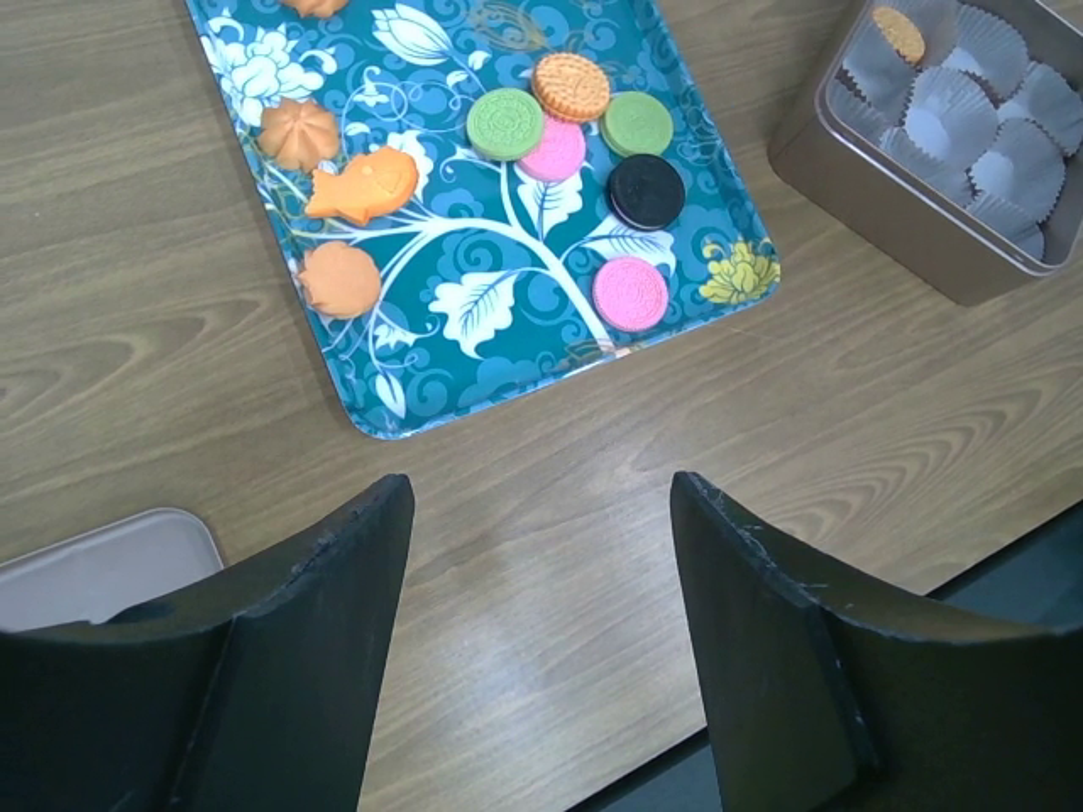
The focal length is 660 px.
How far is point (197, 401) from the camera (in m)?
0.321
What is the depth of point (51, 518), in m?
0.297
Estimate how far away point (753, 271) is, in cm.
40.3
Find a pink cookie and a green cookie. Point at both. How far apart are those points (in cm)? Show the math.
Pink cookie: at (630, 286), depth ≈ 37.6 cm
Green cookie: at (505, 122), depth ≈ 37.2 cm
Offset in the image plane ≈ 11.6 cm
Depth offset = 37.6 − 37.2 = 0.4 cm
Total distance = √(offset in the image plane² + depth offset²) = √(11.6² + 0.4²) = 11.6 cm
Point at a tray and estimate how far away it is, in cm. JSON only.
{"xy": [483, 320], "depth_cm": 35.8}
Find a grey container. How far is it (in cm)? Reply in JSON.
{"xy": [818, 153], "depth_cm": 39.6}
